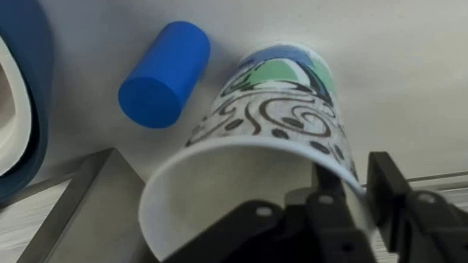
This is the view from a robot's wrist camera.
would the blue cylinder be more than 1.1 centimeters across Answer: Yes.
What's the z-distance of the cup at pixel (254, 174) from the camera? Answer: 20.9 centimeters.
